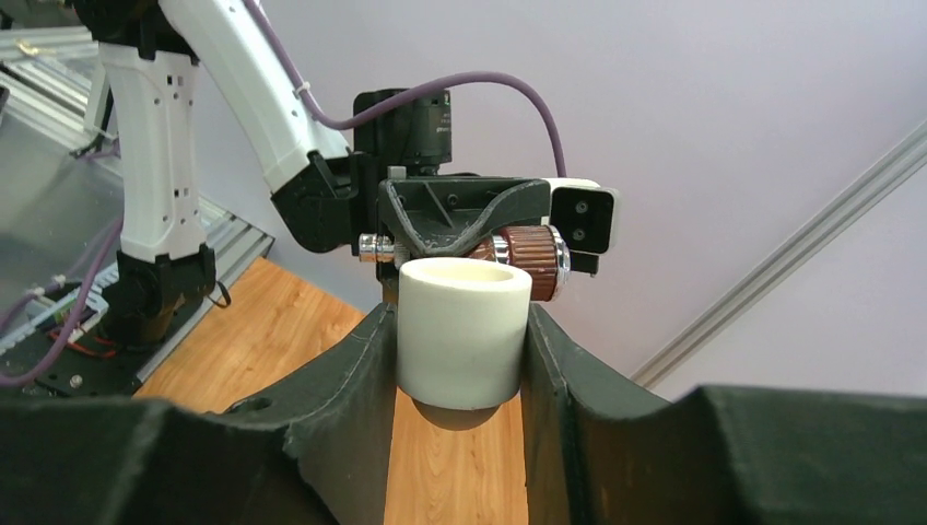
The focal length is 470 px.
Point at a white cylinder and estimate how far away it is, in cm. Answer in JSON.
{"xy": [465, 295], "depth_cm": 10.5}
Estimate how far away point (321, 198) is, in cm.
35.1
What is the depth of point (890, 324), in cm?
59.4
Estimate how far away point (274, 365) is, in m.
0.63
